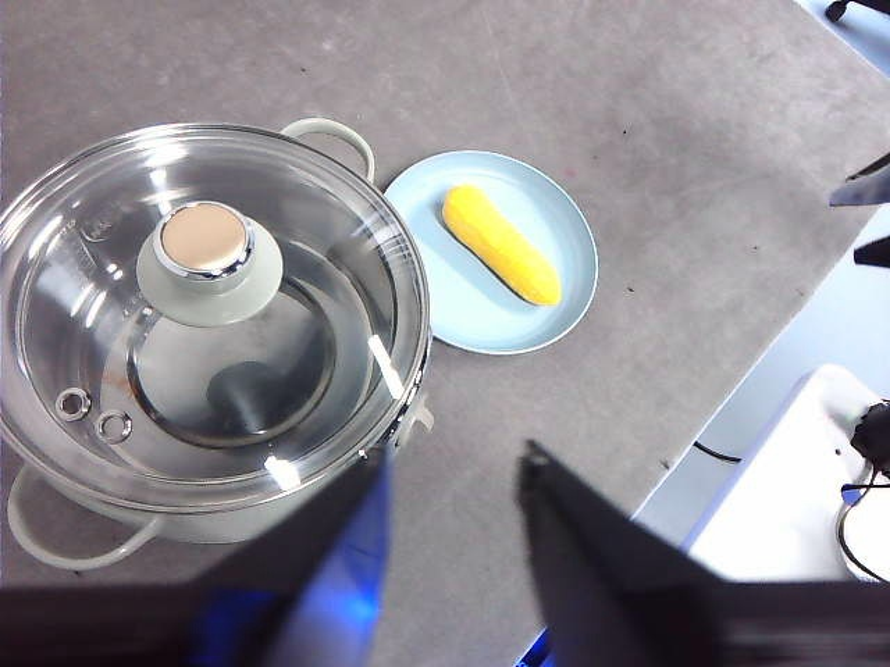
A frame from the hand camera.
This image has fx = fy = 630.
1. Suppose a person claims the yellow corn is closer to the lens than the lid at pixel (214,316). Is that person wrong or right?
wrong
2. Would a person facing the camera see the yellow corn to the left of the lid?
yes
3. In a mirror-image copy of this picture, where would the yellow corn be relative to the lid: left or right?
left
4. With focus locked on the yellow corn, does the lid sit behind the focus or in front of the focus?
in front of the focus
